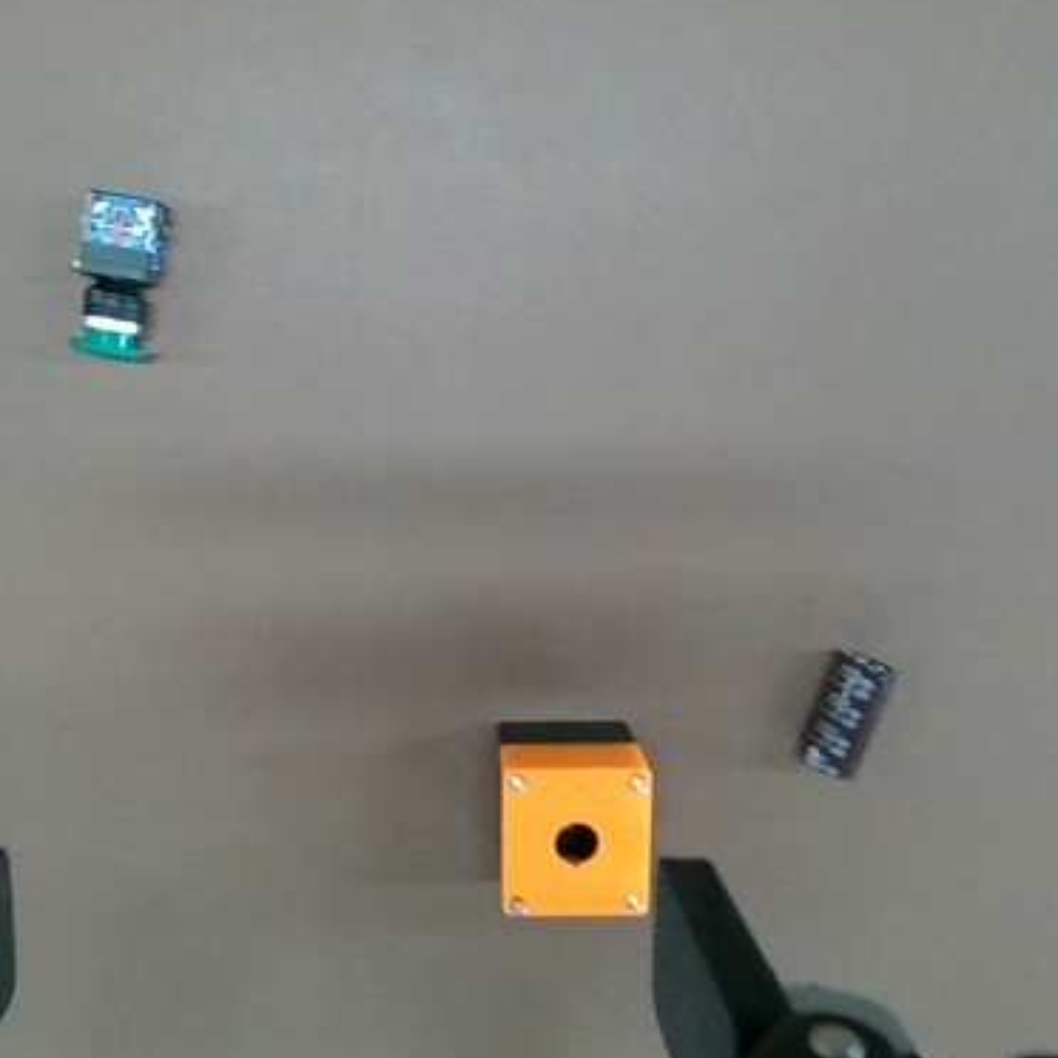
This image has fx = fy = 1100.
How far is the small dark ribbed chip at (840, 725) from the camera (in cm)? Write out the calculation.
Physical size ~ 6.3 cm
Edges: (822, 771), (868, 657)
Size in pixels = sqrt((868 - 822)**2 + (771 - 657)**2) = 123 px
Depth = focal length * physical size / size in pixels = 1100 * 6.3 / 123 = 56.3 cm
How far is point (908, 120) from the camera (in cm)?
53.4
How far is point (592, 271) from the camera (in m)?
0.550
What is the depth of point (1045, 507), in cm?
56.5
